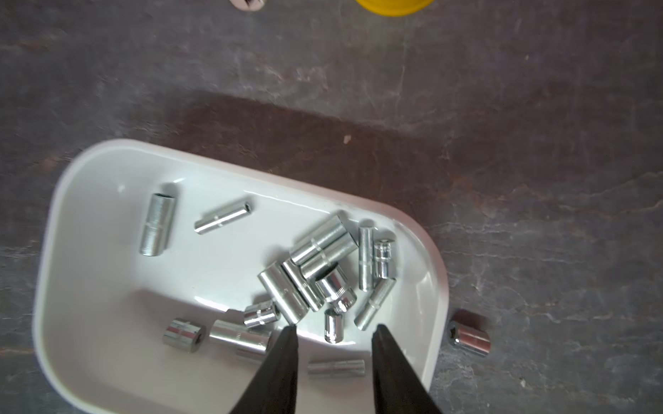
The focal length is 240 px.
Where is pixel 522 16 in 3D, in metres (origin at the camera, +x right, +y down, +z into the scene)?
(0.148, -0.138, 0.184)

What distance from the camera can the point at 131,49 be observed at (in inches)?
8.24

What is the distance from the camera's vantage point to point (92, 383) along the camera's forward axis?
161 mm

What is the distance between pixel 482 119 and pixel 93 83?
13.24 inches

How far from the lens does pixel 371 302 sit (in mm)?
190

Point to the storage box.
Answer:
(67, 254)

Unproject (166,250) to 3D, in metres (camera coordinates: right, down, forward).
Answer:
(-0.144, 0.036, 0.211)

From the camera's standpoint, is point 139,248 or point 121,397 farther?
point 139,248

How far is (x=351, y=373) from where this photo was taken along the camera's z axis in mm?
194

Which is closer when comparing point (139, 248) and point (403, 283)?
point (403, 283)

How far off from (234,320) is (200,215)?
89mm

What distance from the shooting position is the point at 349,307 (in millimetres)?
185

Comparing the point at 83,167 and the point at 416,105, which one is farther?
the point at 416,105

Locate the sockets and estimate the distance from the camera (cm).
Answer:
[281, 293], 18.8 cm

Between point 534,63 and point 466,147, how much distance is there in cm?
7.8

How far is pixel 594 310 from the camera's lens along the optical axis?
0.189 m

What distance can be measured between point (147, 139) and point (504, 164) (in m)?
0.302

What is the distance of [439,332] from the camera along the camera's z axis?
0.436 feet

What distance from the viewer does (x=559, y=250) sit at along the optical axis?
0.189 meters
